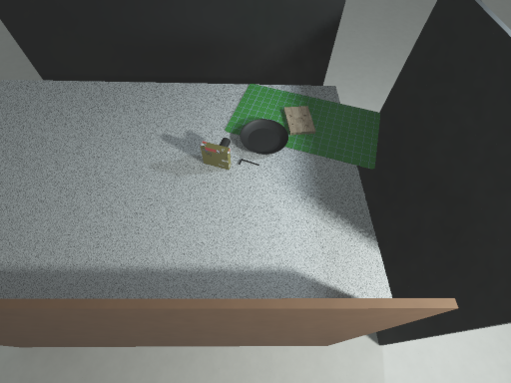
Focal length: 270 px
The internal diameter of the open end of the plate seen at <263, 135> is 0.200m.
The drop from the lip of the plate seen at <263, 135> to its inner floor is 0.024m.
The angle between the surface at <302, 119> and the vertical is 88 degrees.
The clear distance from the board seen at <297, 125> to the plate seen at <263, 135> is 0.021m.
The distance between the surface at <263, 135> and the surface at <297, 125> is 0.158m.
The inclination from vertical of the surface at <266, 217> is 90 degrees.
